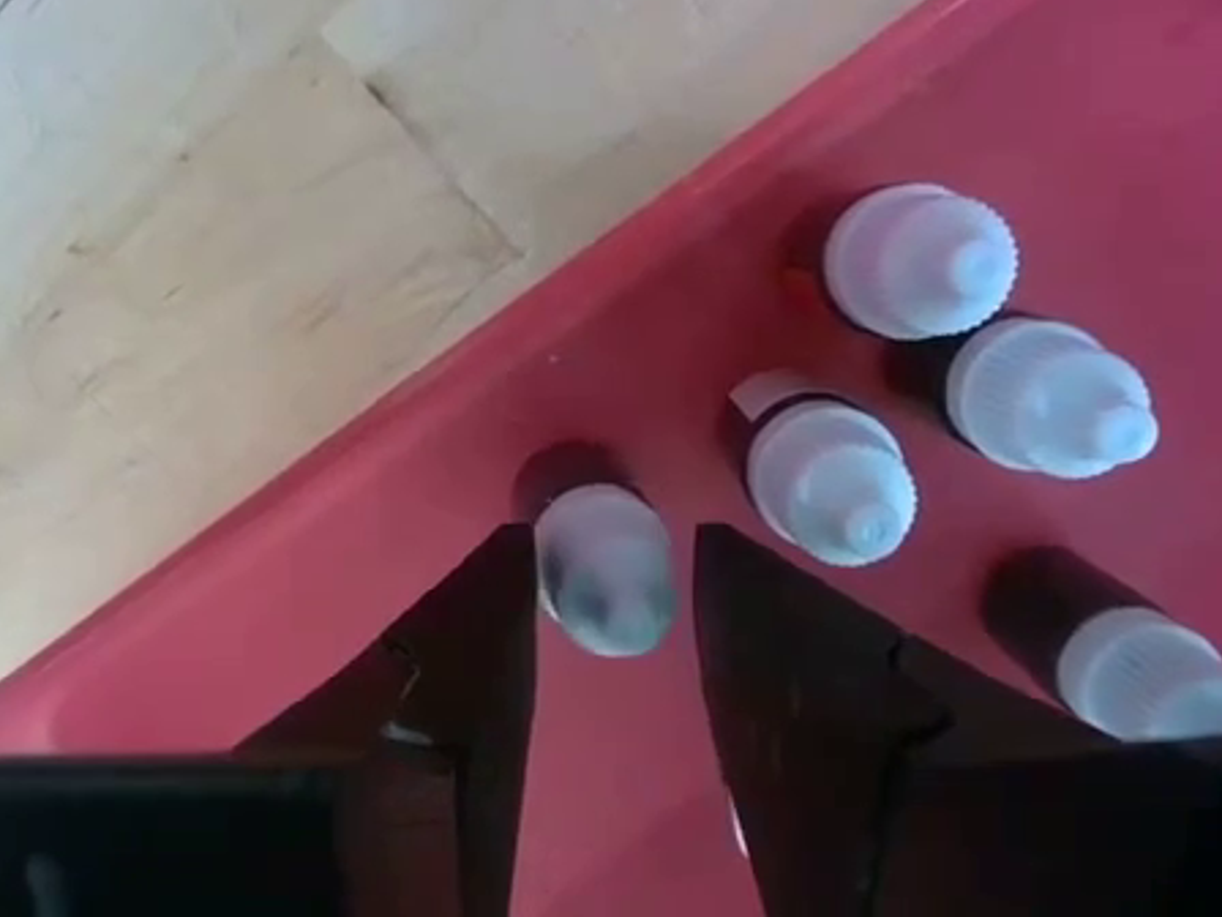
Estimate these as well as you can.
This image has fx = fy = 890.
Judging by the image, how wide do you think the small bottle near (827, 470) is, in centimeters?
Answer:
2.2
